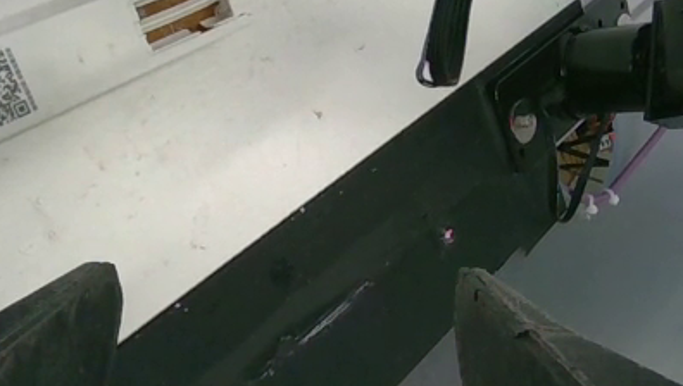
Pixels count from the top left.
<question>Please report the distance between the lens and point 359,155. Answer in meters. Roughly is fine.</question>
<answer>approx. 0.43 metres</answer>
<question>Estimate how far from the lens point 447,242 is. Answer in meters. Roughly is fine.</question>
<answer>approx. 0.48 metres</answer>
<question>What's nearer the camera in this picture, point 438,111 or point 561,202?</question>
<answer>point 438,111</answer>
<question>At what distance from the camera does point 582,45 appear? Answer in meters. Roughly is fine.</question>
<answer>approx. 0.53 metres</answer>
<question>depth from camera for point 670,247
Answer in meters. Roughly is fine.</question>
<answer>approx. 0.71 metres</answer>
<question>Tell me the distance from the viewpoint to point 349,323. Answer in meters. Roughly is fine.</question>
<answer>approx. 0.42 metres</answer>
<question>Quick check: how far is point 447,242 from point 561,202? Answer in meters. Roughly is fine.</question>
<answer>approx. 0.13 metres</answer>
